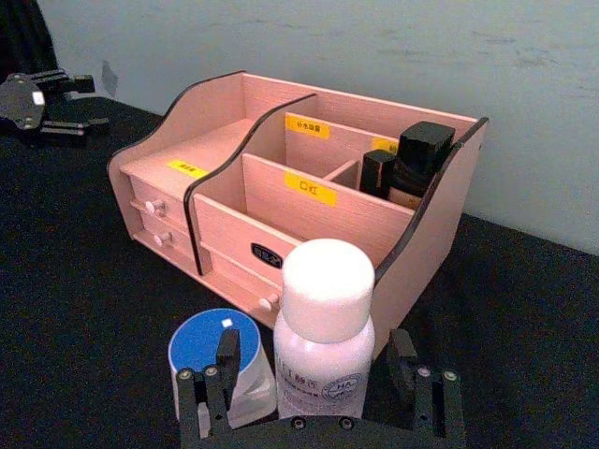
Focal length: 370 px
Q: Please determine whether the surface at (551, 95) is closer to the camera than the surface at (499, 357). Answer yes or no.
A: No.
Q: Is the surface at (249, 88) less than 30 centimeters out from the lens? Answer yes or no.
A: No.
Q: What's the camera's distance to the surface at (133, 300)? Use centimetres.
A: 31.8 centimeters.
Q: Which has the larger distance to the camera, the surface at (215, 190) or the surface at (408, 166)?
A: The surface at (215, 190).
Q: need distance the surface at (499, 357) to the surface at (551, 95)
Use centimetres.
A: 24.4 centimeters.
